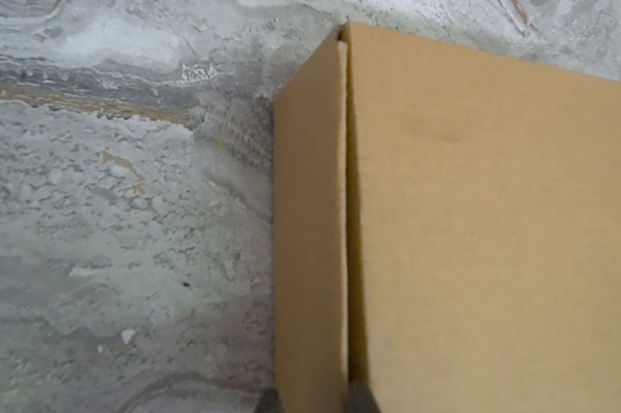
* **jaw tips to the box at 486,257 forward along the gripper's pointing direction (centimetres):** 2.6
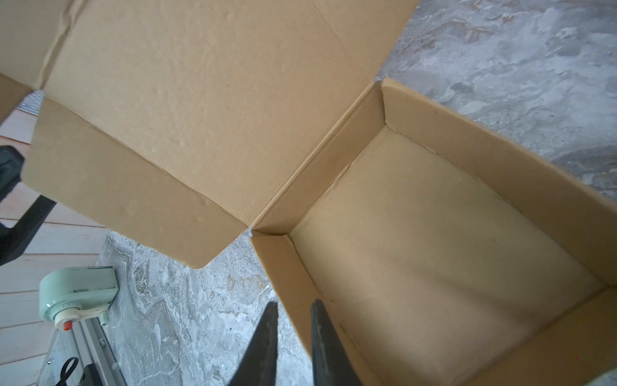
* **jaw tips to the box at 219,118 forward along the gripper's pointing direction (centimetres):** 7.5
